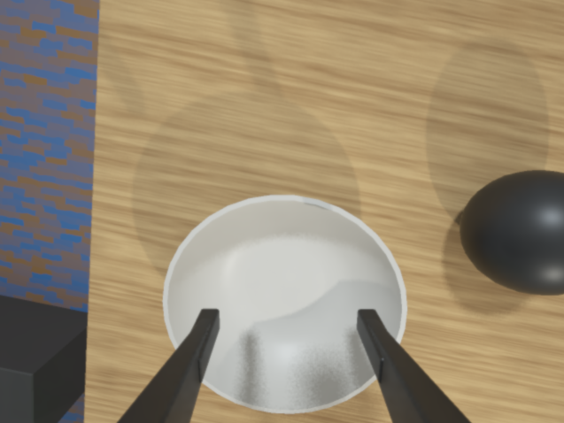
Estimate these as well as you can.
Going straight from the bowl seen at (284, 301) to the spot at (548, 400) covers 23.3 centimeters.
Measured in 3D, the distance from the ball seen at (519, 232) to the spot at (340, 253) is 10.0 centimeters.
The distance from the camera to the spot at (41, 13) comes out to 101.6 centimeters.
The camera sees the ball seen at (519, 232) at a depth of 14.5 centimeters.
